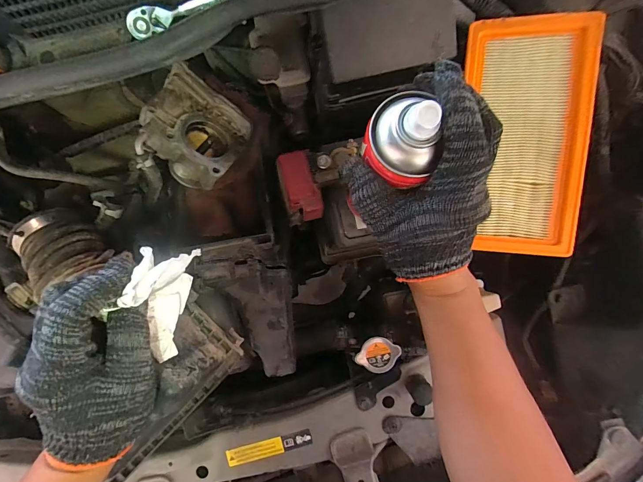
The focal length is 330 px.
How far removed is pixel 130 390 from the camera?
0.228 meters

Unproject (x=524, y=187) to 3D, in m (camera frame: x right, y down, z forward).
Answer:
(0.211, -0.056, 0.355)

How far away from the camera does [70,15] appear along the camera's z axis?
28.5 cm

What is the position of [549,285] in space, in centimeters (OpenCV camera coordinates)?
(32.5, 6.4, 48.7)

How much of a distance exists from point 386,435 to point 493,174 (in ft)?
1.123

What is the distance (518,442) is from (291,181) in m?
0.303

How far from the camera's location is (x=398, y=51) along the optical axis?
1.143 feet

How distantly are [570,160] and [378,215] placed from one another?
0.229m

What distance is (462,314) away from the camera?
10.69 inches

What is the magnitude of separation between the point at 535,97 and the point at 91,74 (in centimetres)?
41.4

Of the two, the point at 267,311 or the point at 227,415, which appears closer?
the point at 267,311

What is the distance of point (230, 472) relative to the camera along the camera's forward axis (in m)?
0.410

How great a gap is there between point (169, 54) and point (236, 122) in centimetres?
15.3

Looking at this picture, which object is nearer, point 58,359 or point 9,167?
point 58,359

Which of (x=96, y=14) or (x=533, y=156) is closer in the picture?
(x=96, y=14)

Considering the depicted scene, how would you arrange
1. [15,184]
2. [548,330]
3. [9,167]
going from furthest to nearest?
[548,330] > [15,184] > [9,167]

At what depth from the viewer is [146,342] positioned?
0.245 metres

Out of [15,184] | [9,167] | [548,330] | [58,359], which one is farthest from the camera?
[548,330]

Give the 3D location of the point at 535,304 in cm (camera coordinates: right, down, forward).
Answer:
(31.6, 9.5, 50.2)

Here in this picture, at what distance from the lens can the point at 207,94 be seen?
1.343 ft

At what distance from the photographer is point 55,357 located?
20.1 cm

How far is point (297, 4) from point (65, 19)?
205 mm

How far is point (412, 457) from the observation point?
430mm
